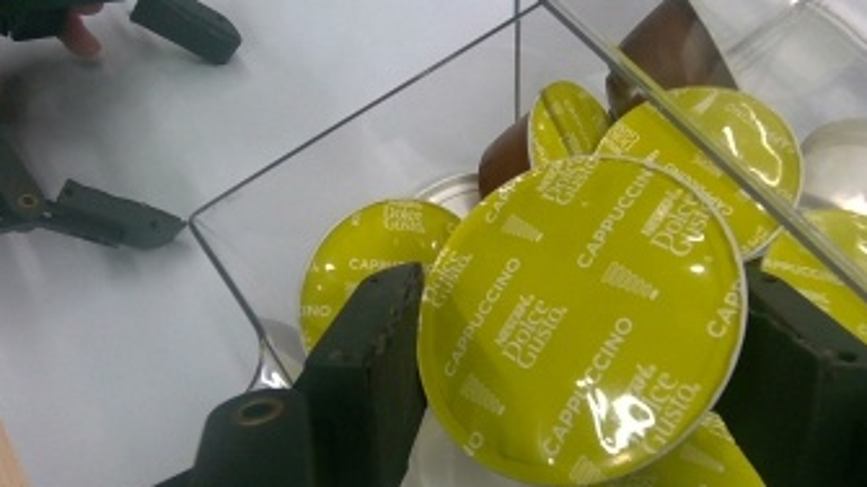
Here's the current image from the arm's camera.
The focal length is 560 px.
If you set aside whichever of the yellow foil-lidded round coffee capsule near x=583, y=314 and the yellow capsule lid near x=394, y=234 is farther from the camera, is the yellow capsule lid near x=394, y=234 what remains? no
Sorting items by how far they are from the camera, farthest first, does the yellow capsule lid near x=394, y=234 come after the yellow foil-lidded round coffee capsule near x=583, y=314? no
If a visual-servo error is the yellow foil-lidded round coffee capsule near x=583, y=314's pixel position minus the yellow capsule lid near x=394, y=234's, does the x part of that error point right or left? right
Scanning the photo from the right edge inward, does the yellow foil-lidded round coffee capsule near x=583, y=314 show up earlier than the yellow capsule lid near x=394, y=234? yes
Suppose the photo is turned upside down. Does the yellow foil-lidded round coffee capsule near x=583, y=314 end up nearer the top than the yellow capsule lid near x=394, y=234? yes
